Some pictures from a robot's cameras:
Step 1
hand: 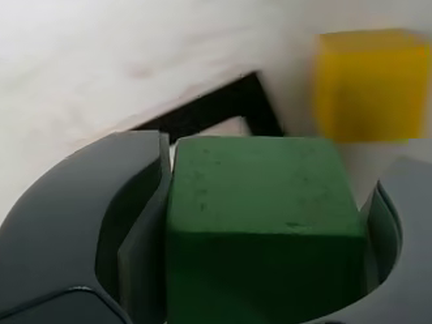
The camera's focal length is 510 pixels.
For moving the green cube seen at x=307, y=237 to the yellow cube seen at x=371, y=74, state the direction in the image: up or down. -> up
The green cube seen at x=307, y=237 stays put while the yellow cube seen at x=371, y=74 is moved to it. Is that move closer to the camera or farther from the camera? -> closer
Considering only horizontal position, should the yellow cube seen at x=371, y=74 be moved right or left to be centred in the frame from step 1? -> left
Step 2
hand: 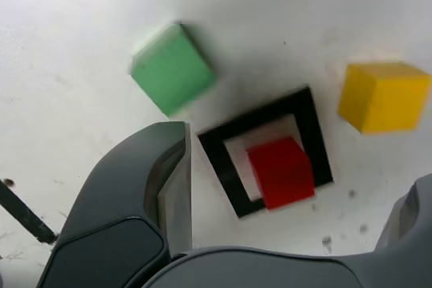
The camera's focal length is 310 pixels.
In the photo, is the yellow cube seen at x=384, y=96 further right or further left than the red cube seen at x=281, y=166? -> right
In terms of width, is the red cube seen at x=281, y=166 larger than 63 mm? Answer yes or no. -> no
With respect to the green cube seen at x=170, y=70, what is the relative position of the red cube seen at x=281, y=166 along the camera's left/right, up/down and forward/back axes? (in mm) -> right 83 mm / down 58 mm / forward 47 mm
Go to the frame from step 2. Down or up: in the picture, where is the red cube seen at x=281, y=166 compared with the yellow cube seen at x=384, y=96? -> down
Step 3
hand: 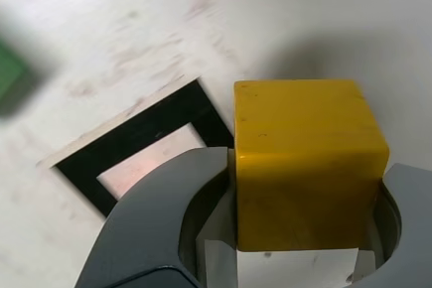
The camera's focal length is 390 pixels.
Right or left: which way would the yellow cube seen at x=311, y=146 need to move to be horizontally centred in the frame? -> left
